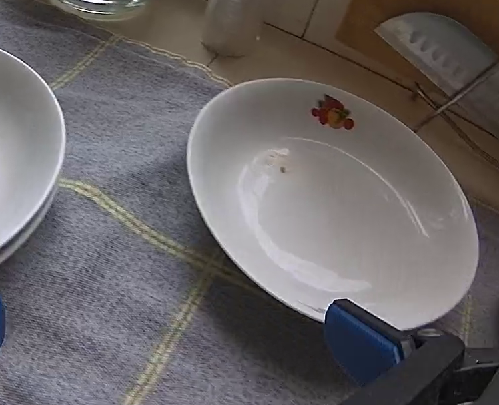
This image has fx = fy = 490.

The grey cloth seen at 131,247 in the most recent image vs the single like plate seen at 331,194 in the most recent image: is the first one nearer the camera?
yes
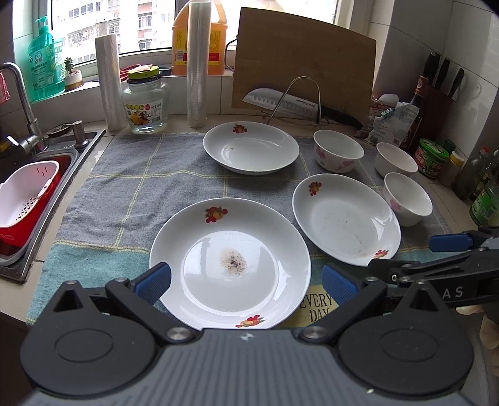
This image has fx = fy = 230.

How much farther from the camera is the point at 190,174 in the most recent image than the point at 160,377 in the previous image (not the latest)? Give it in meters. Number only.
0.172
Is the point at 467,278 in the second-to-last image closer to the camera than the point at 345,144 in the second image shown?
yes
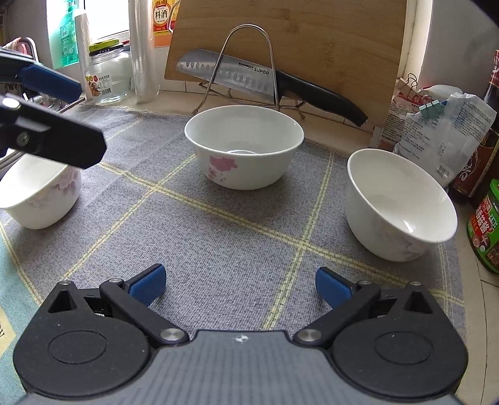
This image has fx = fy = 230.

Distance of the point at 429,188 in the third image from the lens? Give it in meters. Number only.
0.163
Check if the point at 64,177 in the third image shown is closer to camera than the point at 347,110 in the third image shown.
yes
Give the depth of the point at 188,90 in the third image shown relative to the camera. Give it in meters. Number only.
0.432
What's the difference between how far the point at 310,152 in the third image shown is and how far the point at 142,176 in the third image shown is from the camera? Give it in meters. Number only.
0.043
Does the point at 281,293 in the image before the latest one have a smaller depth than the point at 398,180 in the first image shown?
yes
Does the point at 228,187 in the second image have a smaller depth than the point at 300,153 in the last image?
no
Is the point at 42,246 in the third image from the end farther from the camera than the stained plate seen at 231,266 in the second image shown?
no
